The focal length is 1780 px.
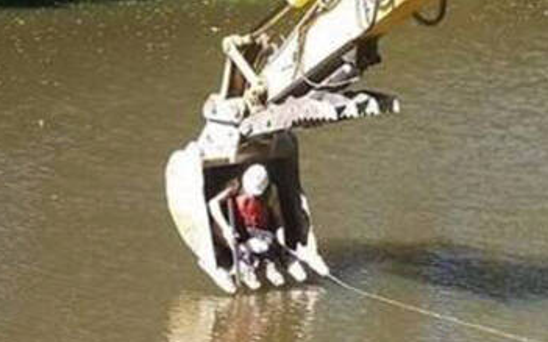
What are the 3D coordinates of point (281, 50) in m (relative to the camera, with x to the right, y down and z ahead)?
(0.05, -0.73, 10.88)

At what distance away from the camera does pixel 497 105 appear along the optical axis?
17015 millimetres

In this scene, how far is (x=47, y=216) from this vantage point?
12.5 metres

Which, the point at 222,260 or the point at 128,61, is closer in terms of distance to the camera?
the point at 222,260

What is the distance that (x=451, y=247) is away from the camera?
11873 mm

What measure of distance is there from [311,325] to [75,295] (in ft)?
4.89

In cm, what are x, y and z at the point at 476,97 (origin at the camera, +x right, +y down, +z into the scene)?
(200, -72, 1754)

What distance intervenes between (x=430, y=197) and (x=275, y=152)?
2324 mm

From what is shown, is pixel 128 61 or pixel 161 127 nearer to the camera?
pixel 161 127

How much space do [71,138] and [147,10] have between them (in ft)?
35.4

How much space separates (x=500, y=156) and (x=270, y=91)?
4.07m

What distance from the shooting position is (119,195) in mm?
13142

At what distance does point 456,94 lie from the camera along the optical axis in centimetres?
1780

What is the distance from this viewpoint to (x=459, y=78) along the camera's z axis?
1893 cm

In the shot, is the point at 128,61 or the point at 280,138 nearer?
the point at 280,138

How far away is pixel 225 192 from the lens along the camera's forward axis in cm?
1100

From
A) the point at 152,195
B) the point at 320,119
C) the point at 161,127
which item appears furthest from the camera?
the point at 161,127

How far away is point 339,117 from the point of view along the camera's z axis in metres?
10.4

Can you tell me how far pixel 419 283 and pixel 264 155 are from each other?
4.10 ft

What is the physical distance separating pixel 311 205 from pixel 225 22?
39.3 ft

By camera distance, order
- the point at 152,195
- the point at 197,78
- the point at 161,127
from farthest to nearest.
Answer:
the point at 197,78 → the point at 161,127 → the point at 152,195

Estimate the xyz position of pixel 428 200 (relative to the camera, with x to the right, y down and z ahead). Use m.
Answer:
(1.14, 0.22, 13.08)

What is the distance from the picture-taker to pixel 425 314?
10424mm
